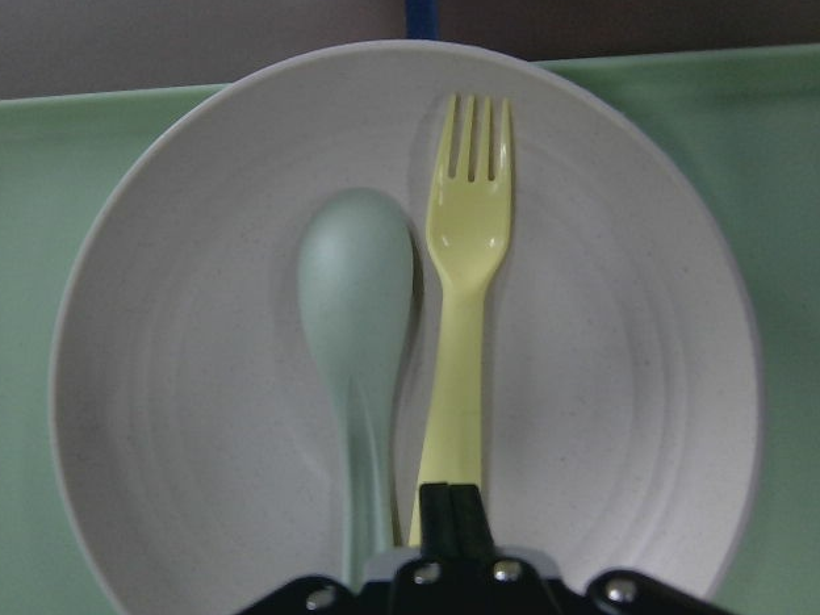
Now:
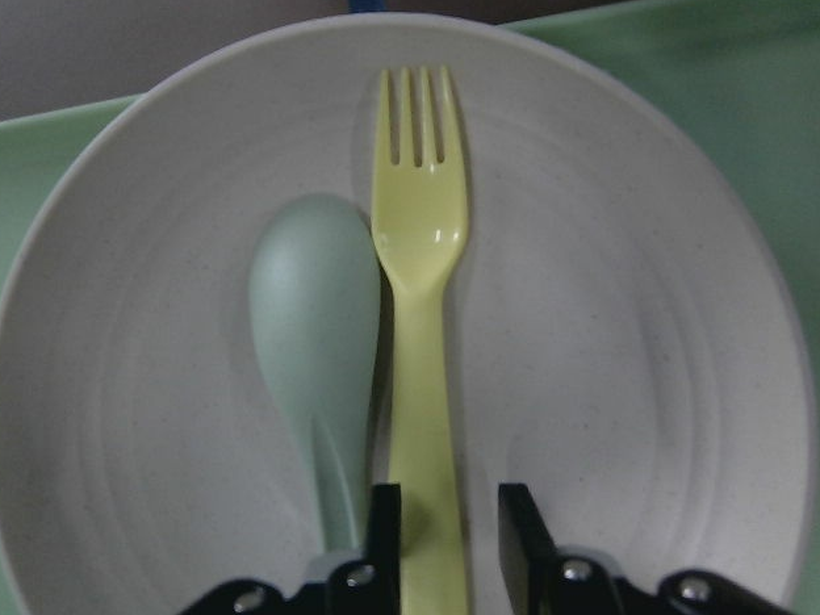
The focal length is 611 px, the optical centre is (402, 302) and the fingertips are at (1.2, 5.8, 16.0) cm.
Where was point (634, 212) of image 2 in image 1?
[634, 235]
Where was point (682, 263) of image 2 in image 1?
[669, 283]
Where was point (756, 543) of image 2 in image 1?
[703, 525]
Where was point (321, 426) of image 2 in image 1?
[356, 386]
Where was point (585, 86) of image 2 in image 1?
[605, 124]
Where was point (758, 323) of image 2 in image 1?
[726, 340]
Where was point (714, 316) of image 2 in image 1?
[690, 330]
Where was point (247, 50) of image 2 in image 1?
[319, 59]
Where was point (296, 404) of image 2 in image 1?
[335, 365]
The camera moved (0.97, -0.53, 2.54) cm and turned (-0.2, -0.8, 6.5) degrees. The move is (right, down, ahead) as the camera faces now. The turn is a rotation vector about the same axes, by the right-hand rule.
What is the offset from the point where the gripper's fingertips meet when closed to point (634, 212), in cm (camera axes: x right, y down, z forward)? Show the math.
Match in image 1: (634, 235)
Lens distortion: small
Corrected for the turn = (634, 235) rotated by (0.2, 0.8, -6.5) degrees = (635, 206)
Shift in y = 206 - 212 = -6 px, too small to triangulate
Depth ≈ 15.4 cm
Right of the camera = (x - centre x) × depth / focal length = (634 - 402) × 15.4 / 611 = 5.8 cm
Down from the camera = (y - centre y) × depth / focal length = (212 - 302) × 15.4 / 611 = -2.3 cm
Offset = (right, down, depth) - fingertips = (5.8, -2.3, 15.4) - (1.2, 5.8, 16.0) = (4.6, -8.1, -0.6) cm
Between the fingers? no
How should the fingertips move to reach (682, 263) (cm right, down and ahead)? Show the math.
Match in image 1: (669, 283)
Lens distortion: small
Corrected for the turn = (669, 283) rotated by (0.2, 0.8, -6.5) degrees = (675, 250)
Shift in y = 250 - 263 = -13 px
Pixels from centre = 250 - 302 = -52 px
Depth = (focal length × move down - pixels from centre × move ahead) / shift = (611 × (-0.53) - (-52) × 2.54) / (-13) = (-323.83 - (-132.08)) / (-13) = -191.75 / (-13) = 14.8 cm
Right of the camera = (x - centre x) × depth / focal length = (682 - 402) × 14.8 / 611 = 6.8 cm
Down from the camera = (y - centre y) × depth / focal length = (263 - 302) × 14.8 / 611 = -0.9 cm
Offset = (right, down, depth) - fingertips = (6.8, -0.9, 14.8) - (1.2, 5.8, 16.0) = (5.6, -6.7, -1.2) cm
Between the fingers? no
